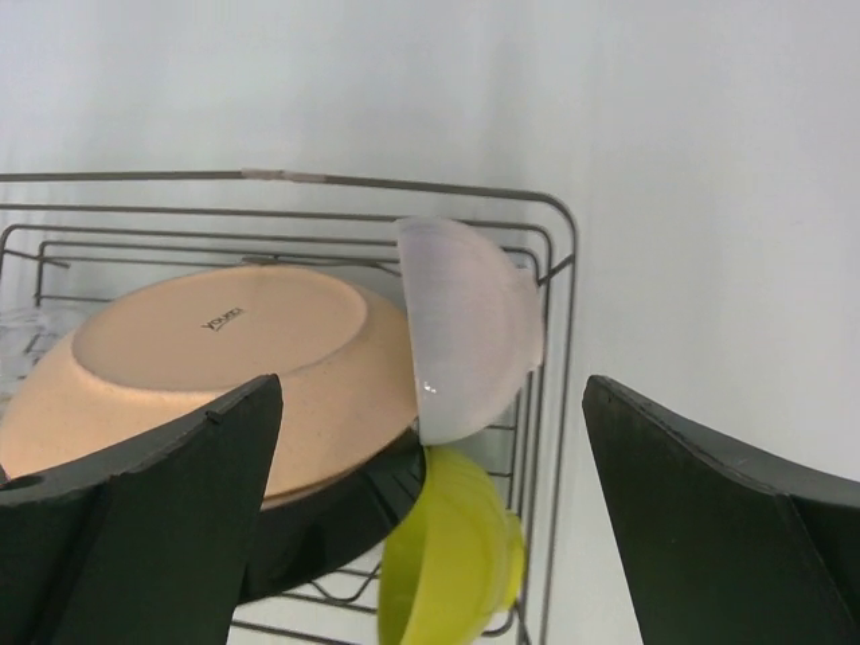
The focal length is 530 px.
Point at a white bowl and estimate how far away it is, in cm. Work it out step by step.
Location: (473, 305)
Endpoints: (463, 224), (486, 424)
Size in the image = √((486 - 463)² + (424 - 224)²) = 201 px
Actual size ≈ 9.7 cm
Distance = focal length × actual size / size in the image = 530 × 9.7 / 201 = 25.6 cm
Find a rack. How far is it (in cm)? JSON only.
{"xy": [88, 238], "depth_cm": 41.4}
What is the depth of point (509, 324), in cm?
24.6
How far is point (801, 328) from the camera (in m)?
0.324
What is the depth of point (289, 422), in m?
0.202
